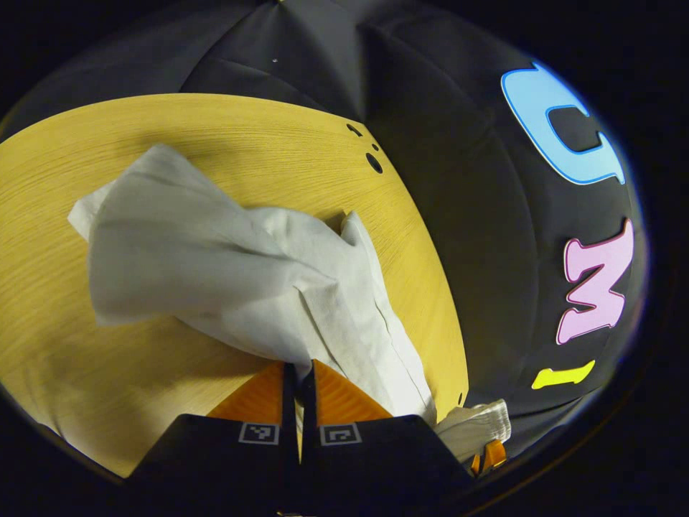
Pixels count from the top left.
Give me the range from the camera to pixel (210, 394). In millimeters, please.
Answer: 91 mm
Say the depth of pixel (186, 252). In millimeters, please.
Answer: 96 mm
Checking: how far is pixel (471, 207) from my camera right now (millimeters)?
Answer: 390 mm
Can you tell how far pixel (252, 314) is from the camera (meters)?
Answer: 0.119 m
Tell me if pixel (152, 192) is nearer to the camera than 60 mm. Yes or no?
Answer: No
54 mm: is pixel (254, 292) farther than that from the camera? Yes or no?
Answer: Yes
